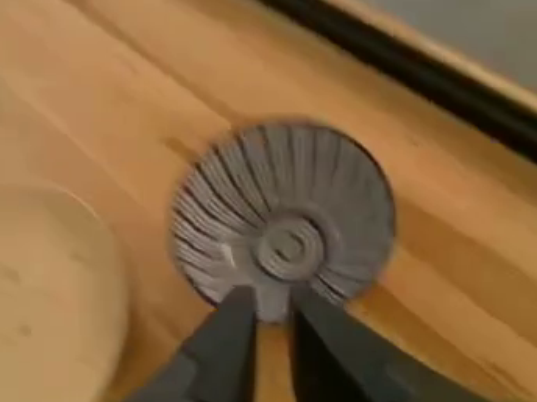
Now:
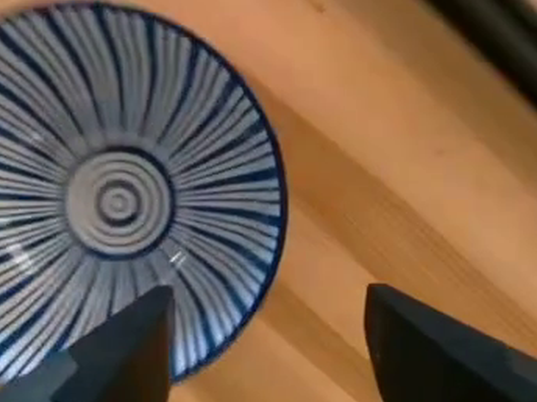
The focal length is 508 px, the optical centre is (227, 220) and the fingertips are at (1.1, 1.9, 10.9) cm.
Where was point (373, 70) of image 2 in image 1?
[457, 175]
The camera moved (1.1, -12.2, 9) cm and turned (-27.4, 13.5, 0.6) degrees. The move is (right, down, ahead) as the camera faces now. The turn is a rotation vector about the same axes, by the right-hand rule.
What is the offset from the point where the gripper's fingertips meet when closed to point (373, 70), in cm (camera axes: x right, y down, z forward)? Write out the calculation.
In image 1: (457, 175)
Lens distortion: small
Without the rotation = (457, 175) rotated by (27.4, -13.5, -0.6) degrees = (347, -90)
Disparity in y = -90 - 70 = -160 px
Pixels from centre = -90 - 220 = -310 px
Depth = (focal length * move down - pixels from centre * move ahead) / disparity = (508 * (-12.2) - (-310) * 9) / (-160) = (-6197.6 - (-2790)) / (-160) = -3407.6 / (-160) = 21.3 cm
Right of the camera = (x - centre x) * depth / focal length = (373 - 227) * 21.3 / 508 = 6.1 cm
Down from the camera = (y - centre y) * depth / focal length = (70 - 220) * 21.3 / 508 = -6.3 cm
Offset = (right, down, depth) - fingertips = (6.1, -6.3, 21.3) - (1.1, 1.9, 10.9) = (5.0, -8.2, 10.4) cm
Between the fingers? no
